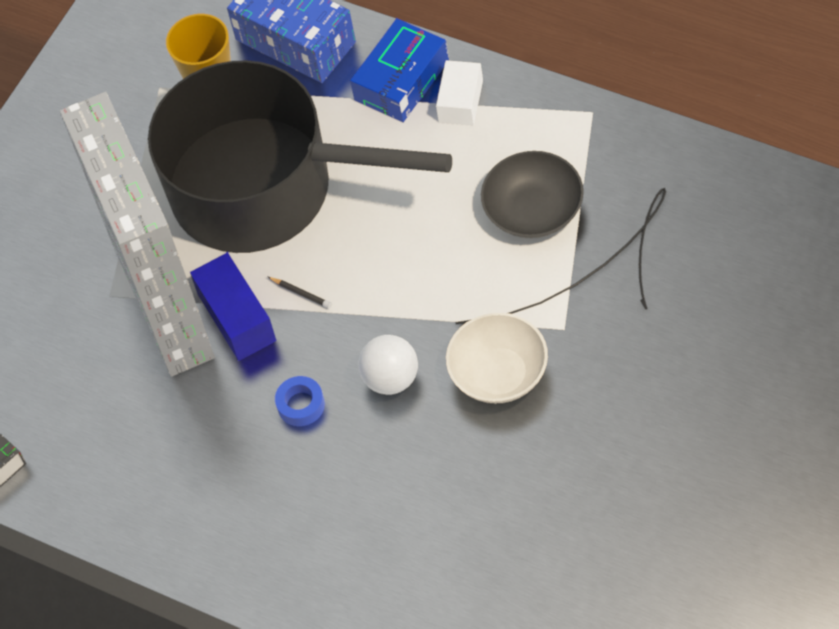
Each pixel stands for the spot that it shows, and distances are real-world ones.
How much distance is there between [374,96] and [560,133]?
0.745 ft

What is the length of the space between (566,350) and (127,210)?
53.3 cm

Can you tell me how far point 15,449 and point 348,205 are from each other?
49.0 cm

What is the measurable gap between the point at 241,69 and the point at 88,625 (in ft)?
2.55

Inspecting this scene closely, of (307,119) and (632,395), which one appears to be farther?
(307,119)

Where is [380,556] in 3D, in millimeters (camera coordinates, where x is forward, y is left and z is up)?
(2630, 42, -264)

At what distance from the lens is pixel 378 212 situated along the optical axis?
2.86 meters

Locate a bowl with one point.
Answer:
(532, 193)

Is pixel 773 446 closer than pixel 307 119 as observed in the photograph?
Yes

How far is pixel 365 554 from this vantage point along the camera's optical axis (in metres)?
2.63

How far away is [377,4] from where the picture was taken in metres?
3.83

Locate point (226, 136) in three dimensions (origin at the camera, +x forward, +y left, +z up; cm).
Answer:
(293.2, 23.4, 21.6)

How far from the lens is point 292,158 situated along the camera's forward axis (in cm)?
290.5

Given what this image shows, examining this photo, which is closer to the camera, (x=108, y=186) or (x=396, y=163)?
(x=108, y=186)

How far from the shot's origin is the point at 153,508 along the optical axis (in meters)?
2.69

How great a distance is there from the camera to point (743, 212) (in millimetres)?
2806

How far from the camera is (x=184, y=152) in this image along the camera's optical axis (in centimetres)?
292.5

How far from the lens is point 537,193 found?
9.328 ft
